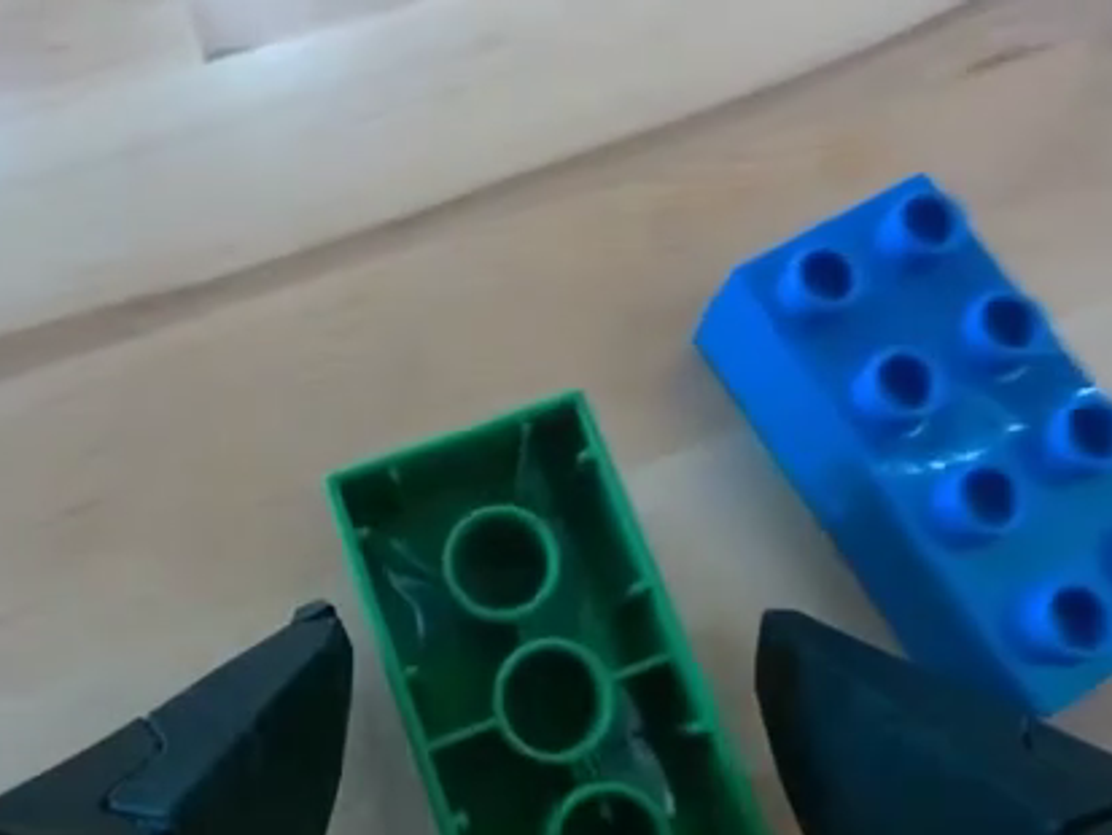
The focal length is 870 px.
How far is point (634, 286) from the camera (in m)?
0.13
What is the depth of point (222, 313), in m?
0.13
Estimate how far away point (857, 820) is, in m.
0.08
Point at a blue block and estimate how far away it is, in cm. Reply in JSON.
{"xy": [970, 445], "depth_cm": 10.2}
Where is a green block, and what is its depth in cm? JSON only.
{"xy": [564, 688], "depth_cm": 9.8}
